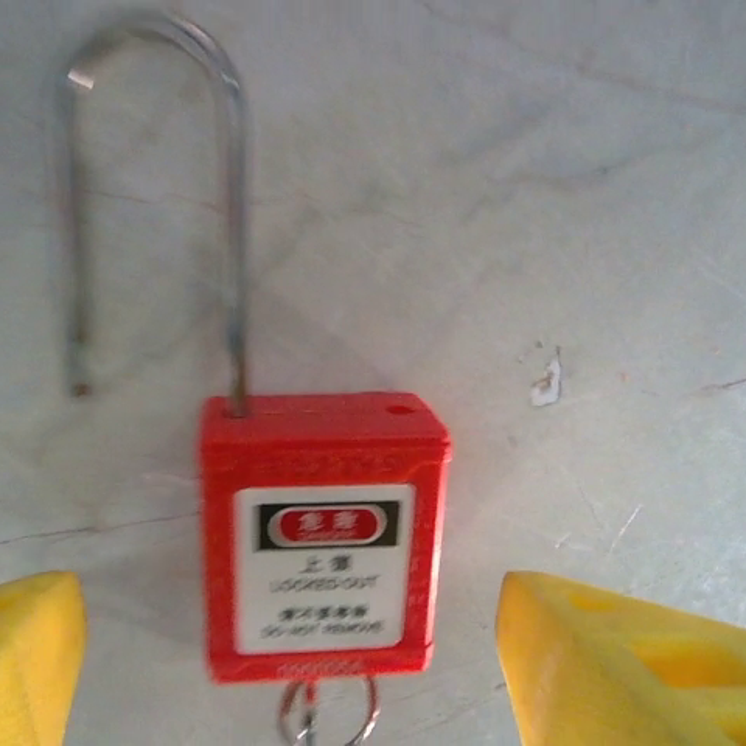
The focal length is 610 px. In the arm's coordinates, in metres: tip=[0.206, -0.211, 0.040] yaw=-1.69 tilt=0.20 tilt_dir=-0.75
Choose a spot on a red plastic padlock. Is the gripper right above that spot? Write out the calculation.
Red plastic padlock: at (324, 536)
Going straight down, the gripper lands at: (288, 588)
Gap right in the picture: about 0.006 m
Gap up in the picture: about 0.010 m
Picture right, in the arm's axes = (cos(yaw), sin(yaw)) = (cos(-1.69), sin(-1.69)) = (-0.119, -0.993)
Picture up, in the arm's axes = (-sin(yaw), cos(yaw)) = (0.993, -0.119)
Move = gap right * picture right + gap up * picture up = 0.006 * (-0.119, -0.993) + 0.010 * (0.993, -0.119) = (0.009, -0.007) m
New position = tip + move = (0.206, -0.211) + (0.009, -0.007) = (0.215, -0.218) m
Distance to move = sqrt(0.009^2 + (-0.007)^2) = 0.011 m
Lined up (within 0.02 m)? 0.011 < 0.02, so yes
